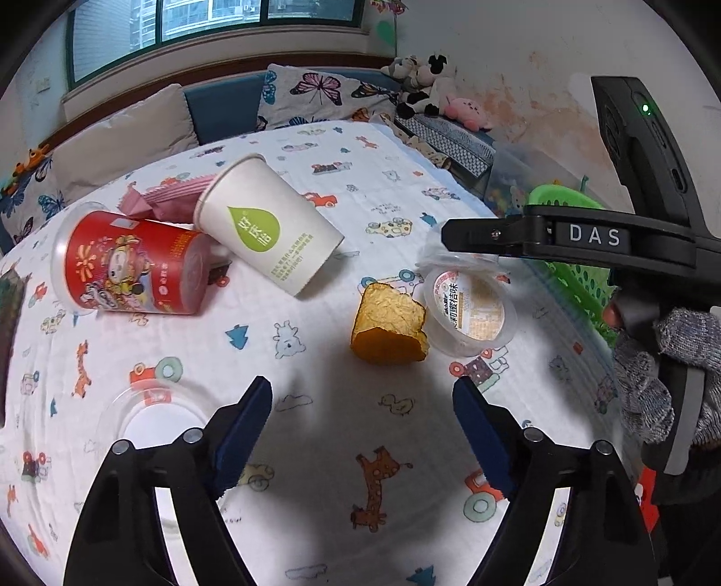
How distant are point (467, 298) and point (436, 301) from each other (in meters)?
0.028

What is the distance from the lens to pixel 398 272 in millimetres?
220

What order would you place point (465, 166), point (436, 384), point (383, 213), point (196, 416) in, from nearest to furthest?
point (196, 416), point (436, 384), point (383, 213), point (465, 166)

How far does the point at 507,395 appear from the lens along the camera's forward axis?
6.52 inches

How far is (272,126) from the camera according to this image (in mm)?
859

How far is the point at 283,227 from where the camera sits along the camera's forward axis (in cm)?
14.9

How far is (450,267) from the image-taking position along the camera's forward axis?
18.0cm

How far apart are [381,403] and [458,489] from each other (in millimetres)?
72

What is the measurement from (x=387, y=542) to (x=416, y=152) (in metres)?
0.469

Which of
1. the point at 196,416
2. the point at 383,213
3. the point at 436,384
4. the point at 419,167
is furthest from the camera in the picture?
the point at 419,167

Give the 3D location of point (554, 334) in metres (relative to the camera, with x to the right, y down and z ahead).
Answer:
(0.173, 0.025, 0.201)

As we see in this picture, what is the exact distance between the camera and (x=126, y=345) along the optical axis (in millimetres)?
152

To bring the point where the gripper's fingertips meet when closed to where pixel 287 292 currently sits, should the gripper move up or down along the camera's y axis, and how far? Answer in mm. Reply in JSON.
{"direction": "up", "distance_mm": 44}

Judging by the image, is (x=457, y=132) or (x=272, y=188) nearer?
(x=272, y=188)

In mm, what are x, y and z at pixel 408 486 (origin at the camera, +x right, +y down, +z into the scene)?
(27, 99, 128)

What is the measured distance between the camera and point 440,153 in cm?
95.8

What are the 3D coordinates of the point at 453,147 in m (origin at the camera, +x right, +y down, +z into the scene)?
(0.371, -0.629, 0.918)

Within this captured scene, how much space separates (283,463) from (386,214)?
0.768 ft

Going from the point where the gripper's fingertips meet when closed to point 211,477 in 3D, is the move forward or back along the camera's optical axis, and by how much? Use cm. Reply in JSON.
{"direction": "back", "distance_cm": 7.3}

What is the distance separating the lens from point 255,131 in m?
0.884

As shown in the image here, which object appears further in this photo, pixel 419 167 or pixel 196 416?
pixel 419 167

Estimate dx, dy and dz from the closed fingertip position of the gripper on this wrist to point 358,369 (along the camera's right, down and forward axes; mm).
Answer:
(-1, 4, 38)

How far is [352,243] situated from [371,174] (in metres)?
0.139

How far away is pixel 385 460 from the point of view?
0.448 feet

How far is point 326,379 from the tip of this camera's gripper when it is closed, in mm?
38

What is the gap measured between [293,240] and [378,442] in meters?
0.124
